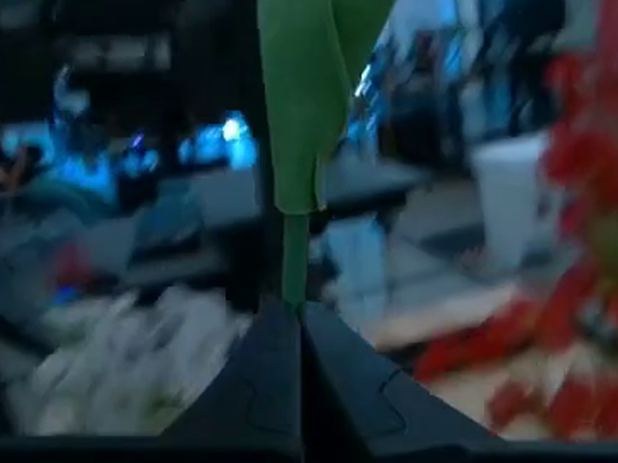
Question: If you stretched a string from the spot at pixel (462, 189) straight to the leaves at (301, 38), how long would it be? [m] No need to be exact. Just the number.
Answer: 4.5

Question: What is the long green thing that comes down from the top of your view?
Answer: It looks like a plant stem with broad green leaves around it.

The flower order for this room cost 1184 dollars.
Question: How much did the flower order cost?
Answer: 1184 dollars.

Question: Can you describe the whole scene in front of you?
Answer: I see a dim, blurry indoor space with a green stem-like object hanging down just above a dark gripper. There are white flower-like clusters at the lower left and red ones along the right. The background has dark furniture, a pale bin-like container and some bluish lights.

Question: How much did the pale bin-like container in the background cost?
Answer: I can't tell from the photo.

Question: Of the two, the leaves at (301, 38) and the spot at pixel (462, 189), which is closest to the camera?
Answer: leaves at (301, 38)

